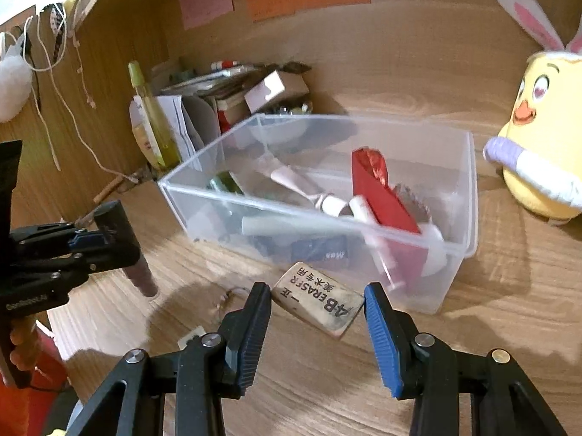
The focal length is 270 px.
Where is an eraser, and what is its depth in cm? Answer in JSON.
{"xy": [318, 300], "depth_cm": 11.8}
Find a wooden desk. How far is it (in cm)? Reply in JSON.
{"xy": [512, 326], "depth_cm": 14.2}
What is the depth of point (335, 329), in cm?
11.0
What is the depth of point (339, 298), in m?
0.119
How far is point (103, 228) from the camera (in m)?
0.143
